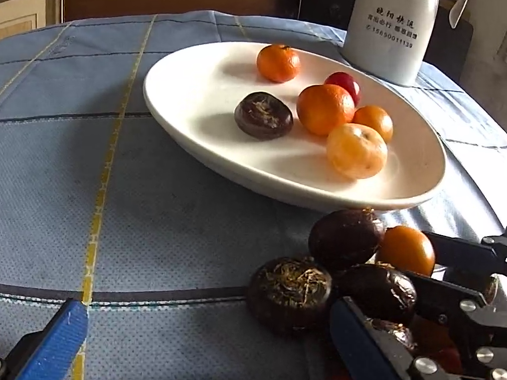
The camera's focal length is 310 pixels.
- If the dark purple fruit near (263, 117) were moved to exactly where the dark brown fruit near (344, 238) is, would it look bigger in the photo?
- Yes.
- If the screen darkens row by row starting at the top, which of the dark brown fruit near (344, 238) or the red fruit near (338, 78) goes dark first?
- The red fruit.
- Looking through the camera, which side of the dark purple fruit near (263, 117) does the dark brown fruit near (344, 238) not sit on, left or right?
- Left.
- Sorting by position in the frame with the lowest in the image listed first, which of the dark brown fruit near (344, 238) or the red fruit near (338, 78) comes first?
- The dark brown fruit.
